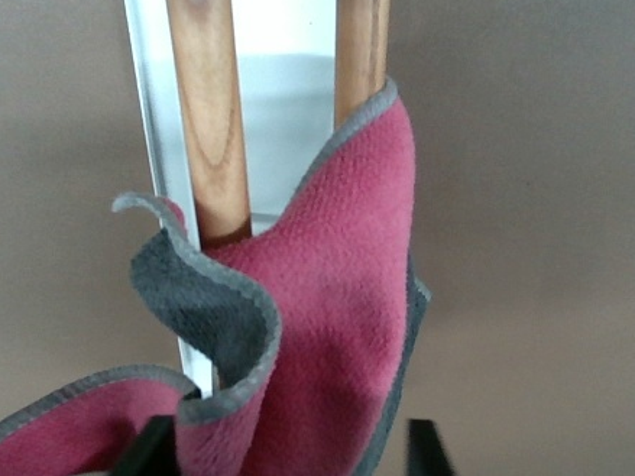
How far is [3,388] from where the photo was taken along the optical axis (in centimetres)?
32.3

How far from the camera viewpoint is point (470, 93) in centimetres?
27.9

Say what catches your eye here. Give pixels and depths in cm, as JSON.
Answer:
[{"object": "wooden chopsticks", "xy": [210, 100], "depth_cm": 13.4}]

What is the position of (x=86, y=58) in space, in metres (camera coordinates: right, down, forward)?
(-0.101, -0.078, 0.246)

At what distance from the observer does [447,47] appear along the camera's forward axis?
0.873 ft

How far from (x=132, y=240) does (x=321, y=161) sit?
0.539 ft

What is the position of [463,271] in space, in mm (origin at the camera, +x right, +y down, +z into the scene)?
(87, 20, 331)

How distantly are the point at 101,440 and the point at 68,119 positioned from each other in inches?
5.73

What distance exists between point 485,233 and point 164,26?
20.0 cm

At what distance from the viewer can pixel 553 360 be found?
377mm

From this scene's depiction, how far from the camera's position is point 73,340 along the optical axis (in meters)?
0.315

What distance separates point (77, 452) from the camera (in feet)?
0.608

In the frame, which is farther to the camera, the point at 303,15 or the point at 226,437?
the point at 303,15

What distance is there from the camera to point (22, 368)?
1.046ft

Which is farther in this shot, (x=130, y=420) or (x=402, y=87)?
(x=402, y=87)

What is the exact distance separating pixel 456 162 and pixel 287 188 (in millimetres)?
91

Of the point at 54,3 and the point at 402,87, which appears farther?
the point at 402,87

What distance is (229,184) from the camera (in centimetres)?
14.4
